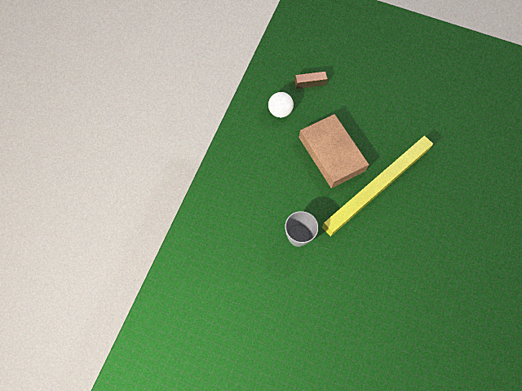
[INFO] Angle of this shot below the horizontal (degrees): 68
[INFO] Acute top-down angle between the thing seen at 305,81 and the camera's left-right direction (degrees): 9
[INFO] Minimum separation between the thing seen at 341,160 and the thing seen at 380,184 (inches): 0.9
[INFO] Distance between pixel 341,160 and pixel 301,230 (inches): 5.3
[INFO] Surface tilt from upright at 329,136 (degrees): 90
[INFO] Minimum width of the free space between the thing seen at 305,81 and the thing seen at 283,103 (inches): 1.3
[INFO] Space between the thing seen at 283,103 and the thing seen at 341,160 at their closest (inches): 1.5
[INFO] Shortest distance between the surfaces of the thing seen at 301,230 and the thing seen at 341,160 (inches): 3.1
